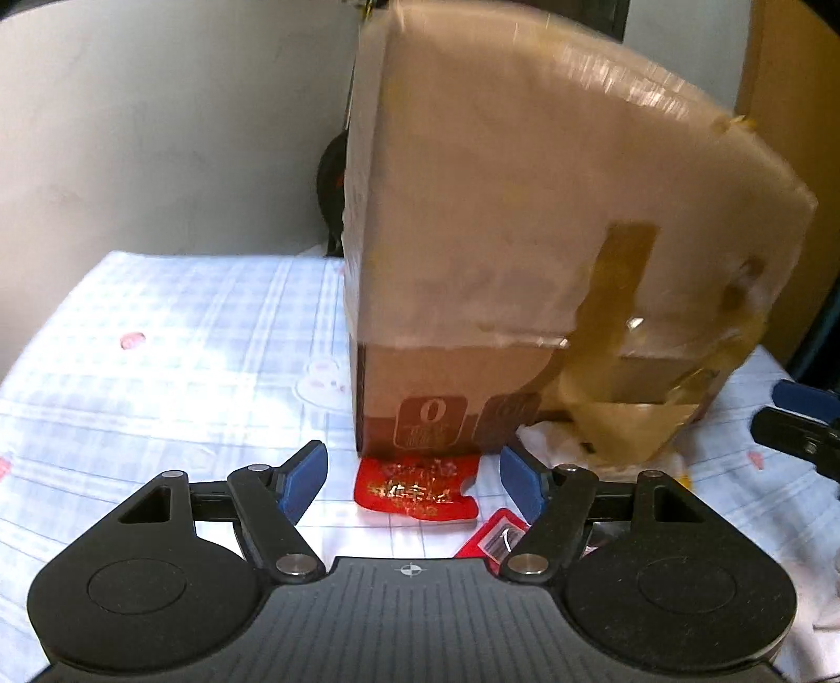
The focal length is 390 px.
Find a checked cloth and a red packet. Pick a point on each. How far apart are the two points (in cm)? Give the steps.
Checked cloth: at (158, 342), depth ≈ 26.8 cm
Red packet: at (418, 486), depth ≈ 20.5 cm
Gap across the image ≈ 22.5 cm
Depth gap = 26.8 − 20.5 = 6.3 cm
Total distance = √(gap across the image² + depth gap²) = √(22.5² + 6.3²) = 23.4 cm
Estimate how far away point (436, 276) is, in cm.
13.7
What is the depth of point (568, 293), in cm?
14.9
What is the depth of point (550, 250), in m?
0.135
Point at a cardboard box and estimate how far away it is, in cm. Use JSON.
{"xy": [525, 237], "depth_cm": 13.1}
